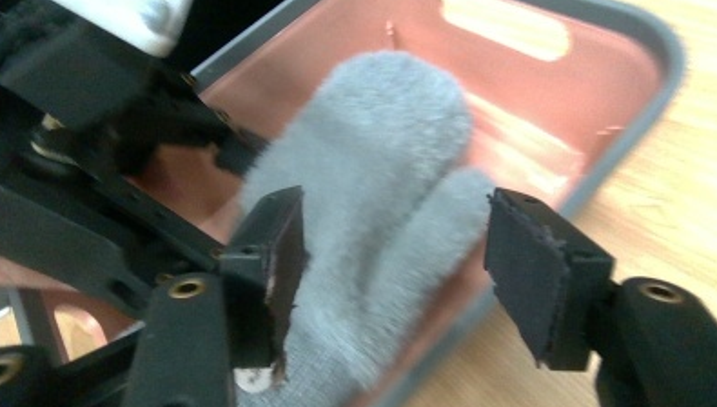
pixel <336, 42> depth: 26.3cm
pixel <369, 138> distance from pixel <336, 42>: 10.1cm
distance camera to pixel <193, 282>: 6.8cm
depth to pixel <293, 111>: 27.6cm
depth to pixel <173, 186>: 24.8cm
